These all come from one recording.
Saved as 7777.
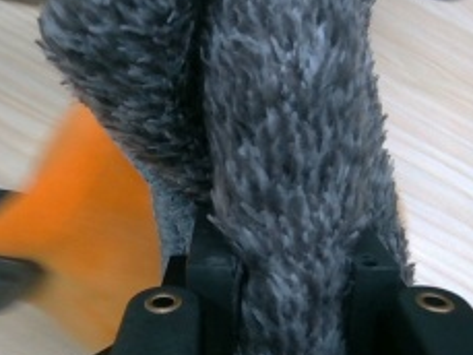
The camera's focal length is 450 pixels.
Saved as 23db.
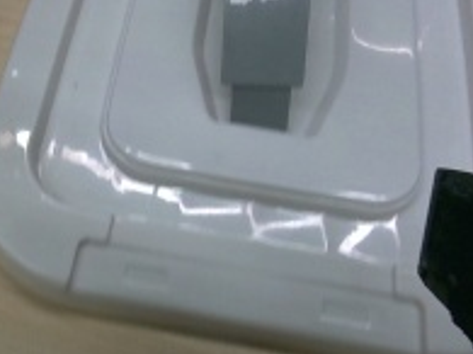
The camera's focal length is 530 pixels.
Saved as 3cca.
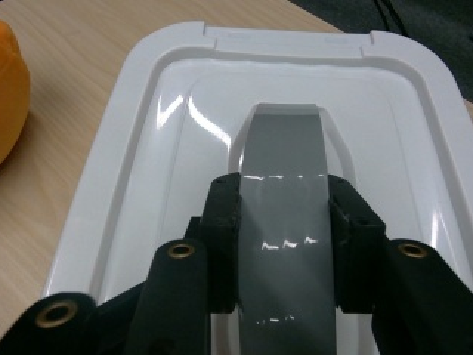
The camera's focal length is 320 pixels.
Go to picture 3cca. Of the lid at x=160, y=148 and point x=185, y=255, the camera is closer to point x=185, y=255.
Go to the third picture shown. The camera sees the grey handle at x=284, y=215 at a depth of 90 mm.
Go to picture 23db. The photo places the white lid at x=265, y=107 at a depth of 166 mm.
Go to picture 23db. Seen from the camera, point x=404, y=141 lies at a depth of 171 mm.
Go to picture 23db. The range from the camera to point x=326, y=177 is 161 mm.
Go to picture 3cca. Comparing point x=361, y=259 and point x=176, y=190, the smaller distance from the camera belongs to point x=361, y=259.
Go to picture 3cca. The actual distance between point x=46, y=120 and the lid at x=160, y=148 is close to 176 mm.
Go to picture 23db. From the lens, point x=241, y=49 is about 158 mm away.
